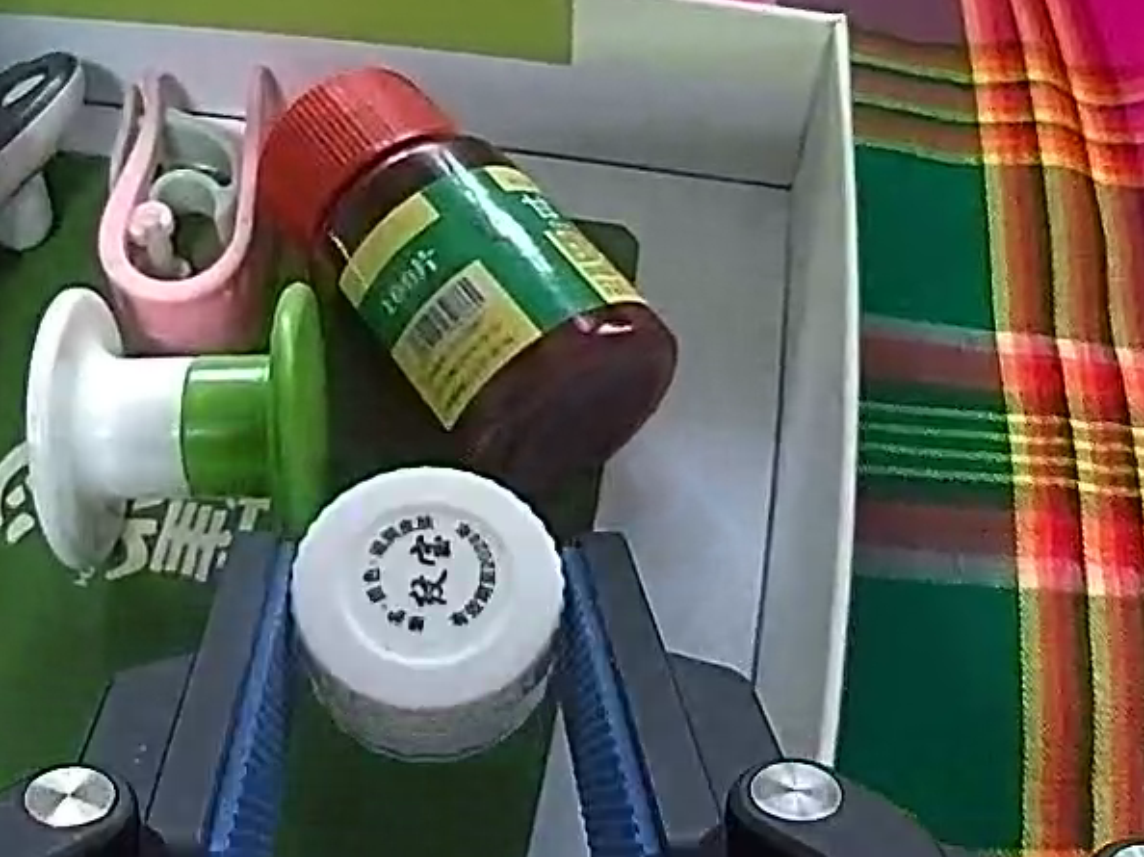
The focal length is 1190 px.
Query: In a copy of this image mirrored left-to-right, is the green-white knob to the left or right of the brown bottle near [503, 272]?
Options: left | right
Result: right
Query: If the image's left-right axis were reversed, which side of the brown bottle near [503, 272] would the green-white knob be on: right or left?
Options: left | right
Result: right
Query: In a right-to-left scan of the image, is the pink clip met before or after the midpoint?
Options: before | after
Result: after
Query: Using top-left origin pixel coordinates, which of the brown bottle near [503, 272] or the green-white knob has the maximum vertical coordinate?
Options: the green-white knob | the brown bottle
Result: the green-white knob
